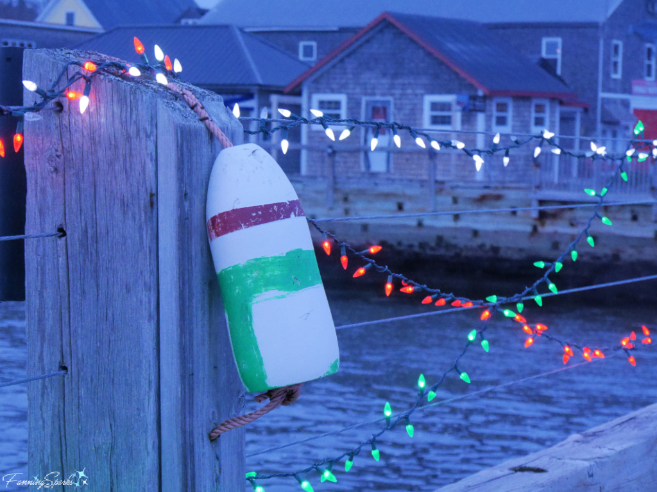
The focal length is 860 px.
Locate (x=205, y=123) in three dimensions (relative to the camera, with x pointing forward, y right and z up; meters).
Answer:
(1.77, -0.25, 0.25)

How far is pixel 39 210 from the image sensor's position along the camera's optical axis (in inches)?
68.0

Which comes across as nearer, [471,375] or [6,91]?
[6,91]

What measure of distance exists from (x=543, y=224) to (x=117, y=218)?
1444cm

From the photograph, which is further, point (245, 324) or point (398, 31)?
point (398, 31)

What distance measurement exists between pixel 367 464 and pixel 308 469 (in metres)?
5.38

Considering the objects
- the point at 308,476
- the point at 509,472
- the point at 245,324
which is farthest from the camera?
the point at 308,476

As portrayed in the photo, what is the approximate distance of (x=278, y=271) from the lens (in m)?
1.69

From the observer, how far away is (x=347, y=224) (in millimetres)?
17172

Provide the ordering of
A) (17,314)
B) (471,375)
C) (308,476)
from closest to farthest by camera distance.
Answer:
(308,476) → (471,375) → (17,314)

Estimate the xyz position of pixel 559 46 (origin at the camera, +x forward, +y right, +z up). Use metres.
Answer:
(29.70, 7.93, 6.87)

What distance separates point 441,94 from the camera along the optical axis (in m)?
23.8

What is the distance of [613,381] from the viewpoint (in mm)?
10000

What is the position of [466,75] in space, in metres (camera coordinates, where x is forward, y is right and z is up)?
(23.02, 3.68, 4.55)

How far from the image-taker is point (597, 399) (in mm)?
9289

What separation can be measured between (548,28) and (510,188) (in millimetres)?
15870

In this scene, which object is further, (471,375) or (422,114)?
(422,114)

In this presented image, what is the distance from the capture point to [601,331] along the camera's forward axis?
1302cm

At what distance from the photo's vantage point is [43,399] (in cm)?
177

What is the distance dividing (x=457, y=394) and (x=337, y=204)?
25.4ft

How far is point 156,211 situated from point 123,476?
1.76 ft

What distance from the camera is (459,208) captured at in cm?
1614

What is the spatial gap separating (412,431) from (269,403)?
0.91 m
